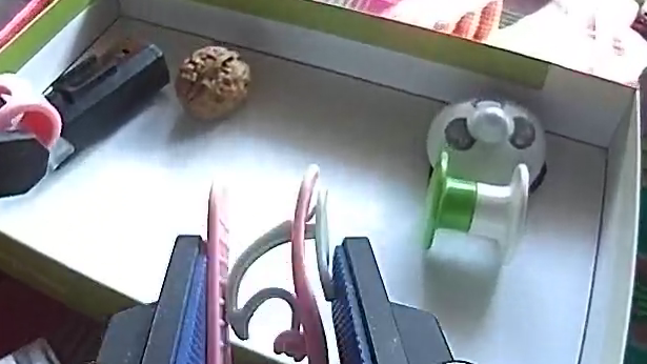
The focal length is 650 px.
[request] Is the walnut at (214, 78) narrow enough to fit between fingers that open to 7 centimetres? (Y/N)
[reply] Y
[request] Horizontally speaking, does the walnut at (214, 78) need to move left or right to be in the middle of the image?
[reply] right
